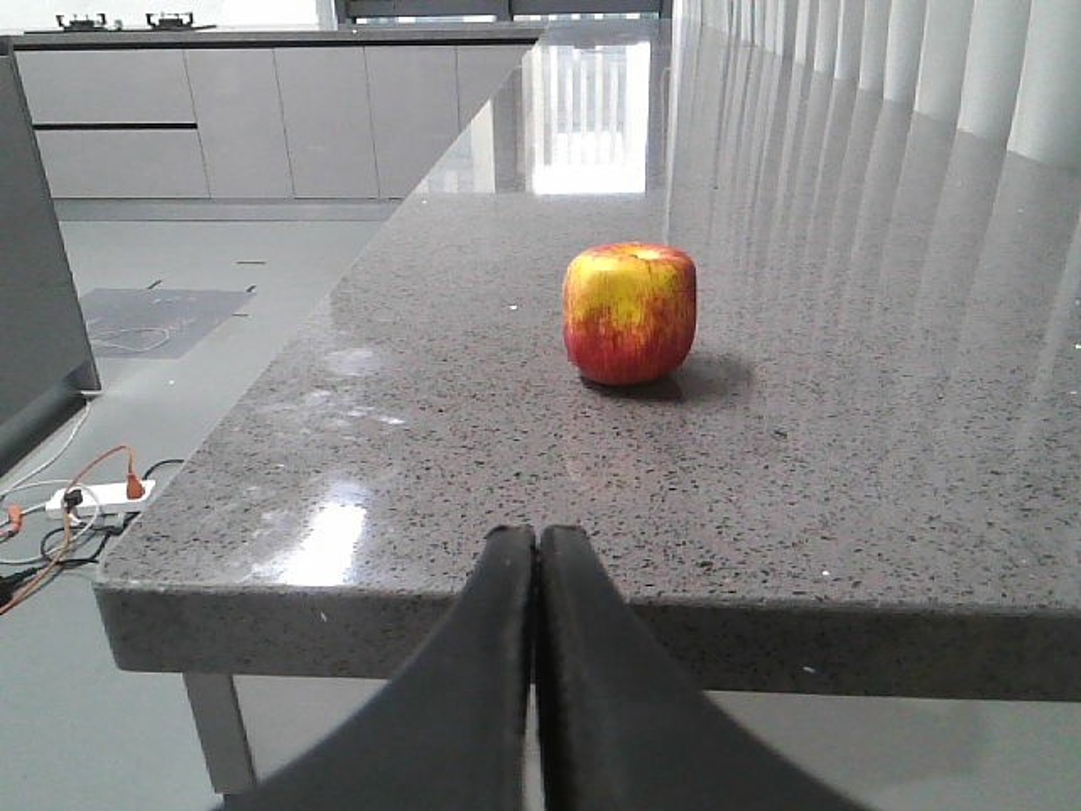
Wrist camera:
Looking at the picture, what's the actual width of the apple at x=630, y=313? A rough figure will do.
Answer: 0.06 metres.
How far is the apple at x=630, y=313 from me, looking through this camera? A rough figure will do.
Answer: 0.39 metres.
